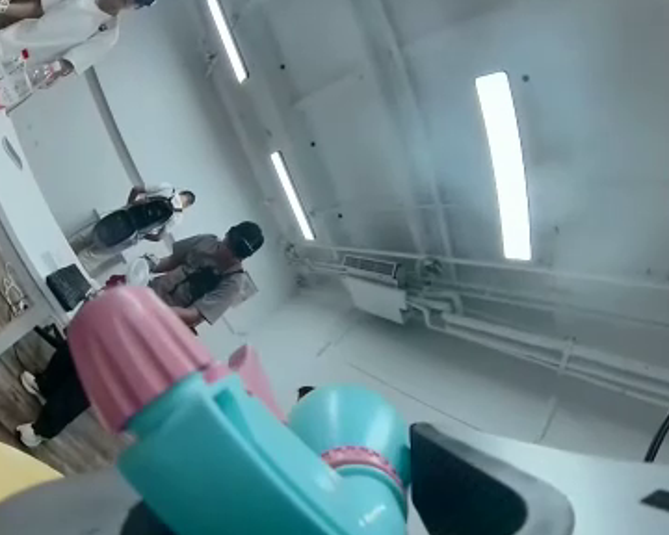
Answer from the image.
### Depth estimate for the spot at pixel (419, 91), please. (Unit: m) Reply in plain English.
Roughly 3.19 m from the viewpoint.

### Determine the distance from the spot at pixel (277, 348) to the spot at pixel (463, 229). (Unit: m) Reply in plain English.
roughly 4.13 m

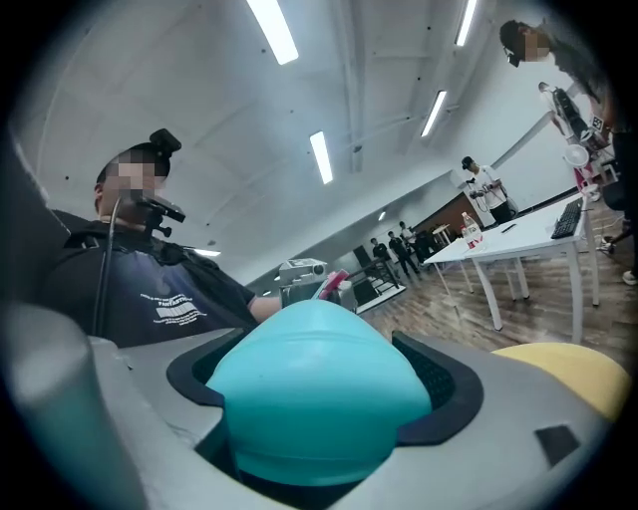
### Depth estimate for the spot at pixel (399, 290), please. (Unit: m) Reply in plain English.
Roughly 4.69 m from the viewpoint.

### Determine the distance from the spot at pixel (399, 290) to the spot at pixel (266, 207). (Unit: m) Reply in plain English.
roughly 5.60 m

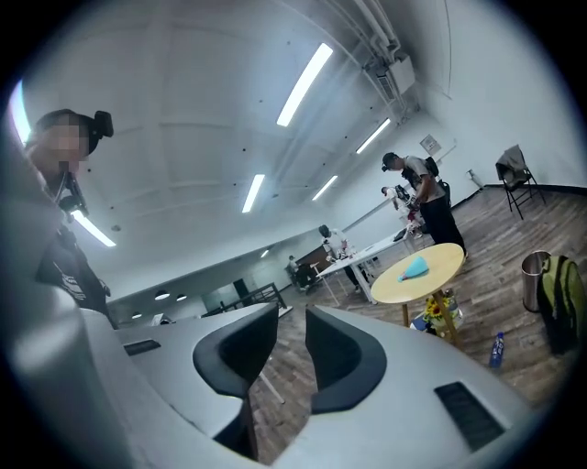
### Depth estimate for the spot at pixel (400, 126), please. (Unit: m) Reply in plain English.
Roughly 4.18 m from the viewpoint.

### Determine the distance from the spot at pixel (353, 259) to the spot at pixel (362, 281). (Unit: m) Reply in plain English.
roughly 0.50 m

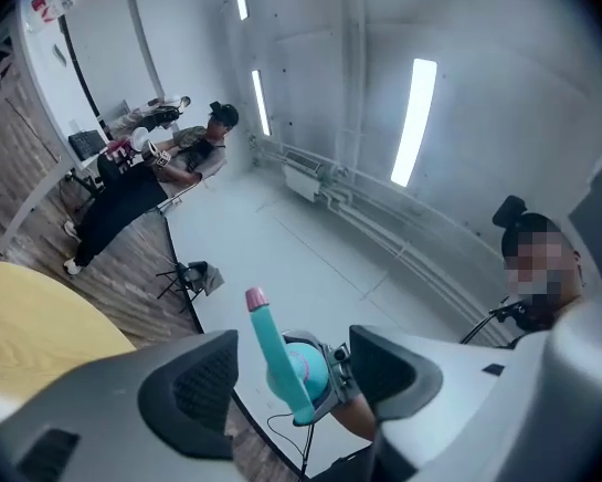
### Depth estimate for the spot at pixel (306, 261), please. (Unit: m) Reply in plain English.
Roughly 3.55 m from the viewpoint.

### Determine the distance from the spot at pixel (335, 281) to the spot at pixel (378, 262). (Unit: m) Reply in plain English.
roughly 1.05 m

